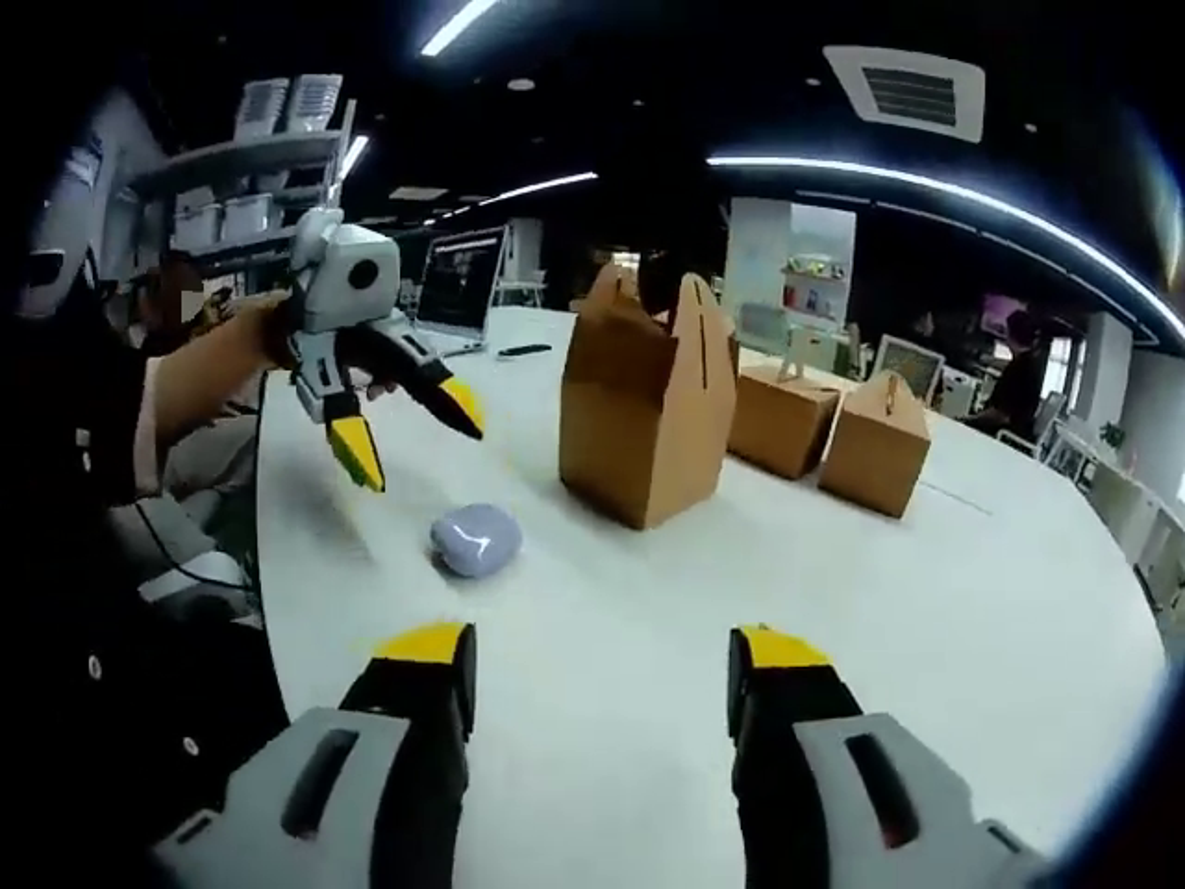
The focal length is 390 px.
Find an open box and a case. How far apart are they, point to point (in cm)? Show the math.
Open box: pixel (645, 417), depth ≈ 24.0 cm
Case: pixel (476, 539), depth ≈ 20.8 cm
Gap across the image ≈ 12.0 cm
Depth gap = 24.0 - 20.8 = 3.2 cm
Distance = sqrt(gap across the image^2 + depth gap^2) = sqrt(12.0^2 + 3.2^2) = 12.4 cm
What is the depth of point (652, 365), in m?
0.229
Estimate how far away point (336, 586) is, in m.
0.181
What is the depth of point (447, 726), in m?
0.065
